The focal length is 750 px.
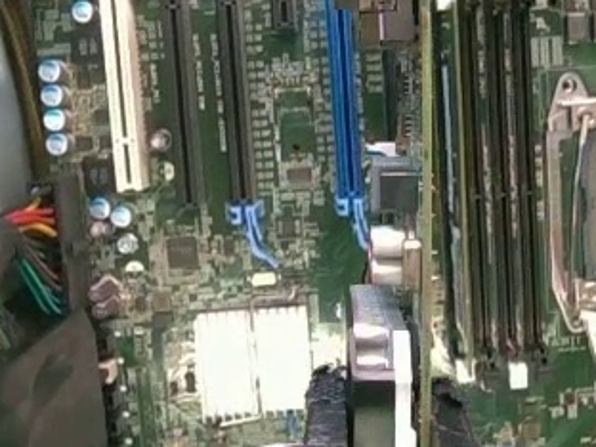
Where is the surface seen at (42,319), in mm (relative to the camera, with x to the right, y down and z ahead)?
(-87, 33, 267)

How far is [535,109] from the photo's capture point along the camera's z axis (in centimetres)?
28.4

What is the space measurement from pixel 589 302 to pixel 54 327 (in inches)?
7.75

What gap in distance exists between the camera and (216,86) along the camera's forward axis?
287 millimetres

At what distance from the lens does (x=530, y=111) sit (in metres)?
0.283

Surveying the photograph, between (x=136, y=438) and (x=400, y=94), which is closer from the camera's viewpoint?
(x=400, y=94)

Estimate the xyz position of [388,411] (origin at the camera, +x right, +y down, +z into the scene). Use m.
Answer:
(0.016, 0.033, 0.133)

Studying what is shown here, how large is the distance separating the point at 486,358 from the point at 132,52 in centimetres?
17.9

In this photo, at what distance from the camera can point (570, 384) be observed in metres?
0.302

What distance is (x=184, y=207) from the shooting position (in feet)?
0.952

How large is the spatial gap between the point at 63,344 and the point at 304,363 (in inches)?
3.67

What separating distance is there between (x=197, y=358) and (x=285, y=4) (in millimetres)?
140

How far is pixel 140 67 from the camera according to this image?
0.286 metres

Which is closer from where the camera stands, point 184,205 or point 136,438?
point 184,205

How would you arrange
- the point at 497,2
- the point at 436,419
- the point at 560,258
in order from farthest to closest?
the point at 560,258 > the point at 497,2 > the point at 436,419

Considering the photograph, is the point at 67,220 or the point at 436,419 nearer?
the point at 436,419

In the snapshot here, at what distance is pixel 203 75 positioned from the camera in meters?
0.286

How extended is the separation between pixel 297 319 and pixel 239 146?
0.071m

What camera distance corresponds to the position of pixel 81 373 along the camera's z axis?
0.264 m

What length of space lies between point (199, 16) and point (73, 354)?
13.0 centimetres

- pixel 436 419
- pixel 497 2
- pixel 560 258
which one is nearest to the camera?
pixel 436 419

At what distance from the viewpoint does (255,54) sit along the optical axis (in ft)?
0.934

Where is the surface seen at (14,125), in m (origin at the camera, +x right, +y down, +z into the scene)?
(-0.104, -0.037, 0.283)
